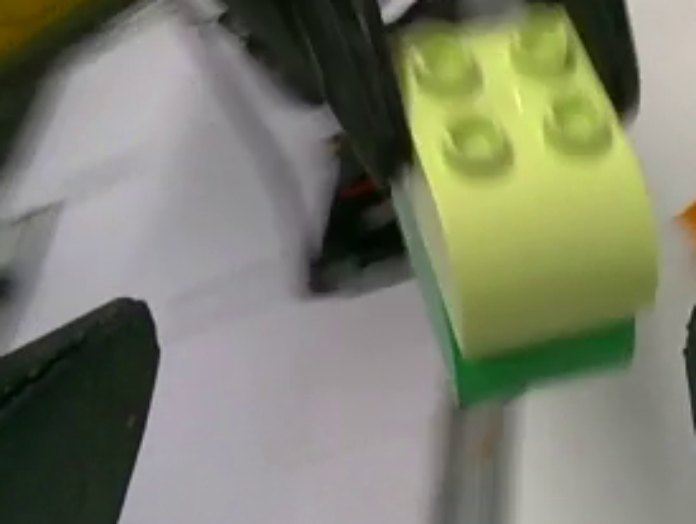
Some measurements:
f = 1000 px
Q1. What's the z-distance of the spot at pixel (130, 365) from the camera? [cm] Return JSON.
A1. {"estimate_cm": 14.5}

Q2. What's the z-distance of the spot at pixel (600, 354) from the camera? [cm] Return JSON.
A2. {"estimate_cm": 15.8}

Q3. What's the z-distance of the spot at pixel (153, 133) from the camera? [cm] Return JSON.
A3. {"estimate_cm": 89.2}

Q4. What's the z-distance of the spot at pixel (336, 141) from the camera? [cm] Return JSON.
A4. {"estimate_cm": 66.2}

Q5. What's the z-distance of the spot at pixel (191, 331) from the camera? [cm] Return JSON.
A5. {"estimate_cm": 67.7}

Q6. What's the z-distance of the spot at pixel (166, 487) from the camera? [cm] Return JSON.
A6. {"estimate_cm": 60.8}

